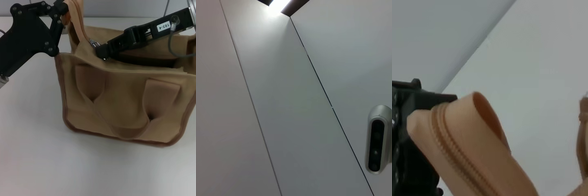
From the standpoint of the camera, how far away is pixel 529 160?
1.846 ft

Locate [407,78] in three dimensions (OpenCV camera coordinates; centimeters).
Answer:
(-13.1, -3.1, 77.6)

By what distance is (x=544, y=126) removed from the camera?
58.0 cm

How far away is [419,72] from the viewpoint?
30.79 inches

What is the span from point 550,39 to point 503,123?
0.438 feet

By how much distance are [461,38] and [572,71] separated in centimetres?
24.8

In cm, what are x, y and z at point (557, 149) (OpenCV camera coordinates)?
(7.2, 5.5, 54.5)

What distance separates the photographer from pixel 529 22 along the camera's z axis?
28.80 inches

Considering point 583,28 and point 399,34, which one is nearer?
point 583,28

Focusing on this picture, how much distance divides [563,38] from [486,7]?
19.1 centimetres

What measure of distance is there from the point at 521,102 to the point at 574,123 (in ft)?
0.33

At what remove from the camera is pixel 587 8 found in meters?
0.66

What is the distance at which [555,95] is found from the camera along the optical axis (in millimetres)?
598

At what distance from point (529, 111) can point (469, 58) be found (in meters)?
0.21

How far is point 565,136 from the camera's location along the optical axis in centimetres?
54.8

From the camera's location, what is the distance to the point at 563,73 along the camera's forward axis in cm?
61.1

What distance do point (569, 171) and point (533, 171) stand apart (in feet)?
0.15

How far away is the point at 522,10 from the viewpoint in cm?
76.7

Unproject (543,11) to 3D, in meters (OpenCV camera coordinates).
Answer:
(0.077, -0.125, 0.723)

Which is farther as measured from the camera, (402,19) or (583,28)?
(402,19)
